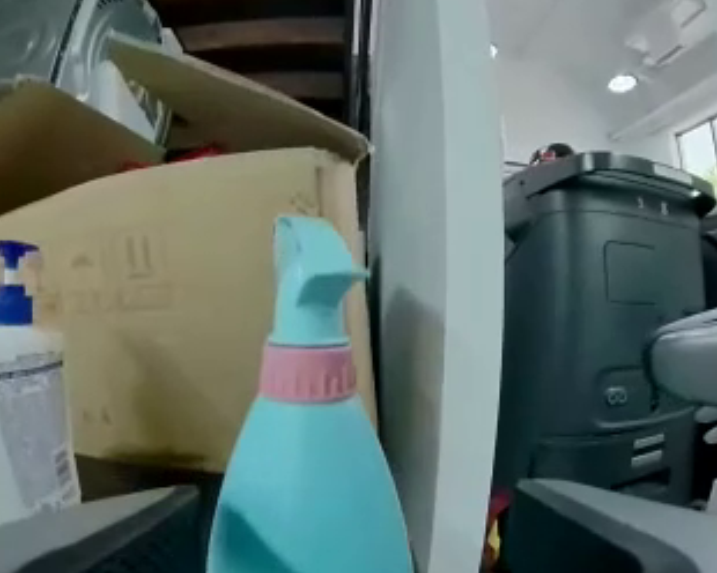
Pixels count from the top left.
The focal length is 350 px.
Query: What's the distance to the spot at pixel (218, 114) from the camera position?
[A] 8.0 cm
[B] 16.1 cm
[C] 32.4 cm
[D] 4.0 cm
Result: [C] 32.4 cm
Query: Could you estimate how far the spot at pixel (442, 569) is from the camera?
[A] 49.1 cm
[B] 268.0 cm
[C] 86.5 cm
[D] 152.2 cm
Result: [A] 49.1 cm
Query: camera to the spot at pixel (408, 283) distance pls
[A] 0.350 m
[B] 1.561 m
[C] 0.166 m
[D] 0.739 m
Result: [D] 0.739 m
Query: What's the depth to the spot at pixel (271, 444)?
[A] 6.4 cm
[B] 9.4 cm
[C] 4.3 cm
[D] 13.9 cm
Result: [B] 9.4 cm
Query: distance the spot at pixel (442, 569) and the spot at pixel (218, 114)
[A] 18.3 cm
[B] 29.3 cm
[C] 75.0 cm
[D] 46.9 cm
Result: [C] 75.0 cm
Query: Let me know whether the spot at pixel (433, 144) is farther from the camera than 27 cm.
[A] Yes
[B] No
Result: [A] Yes
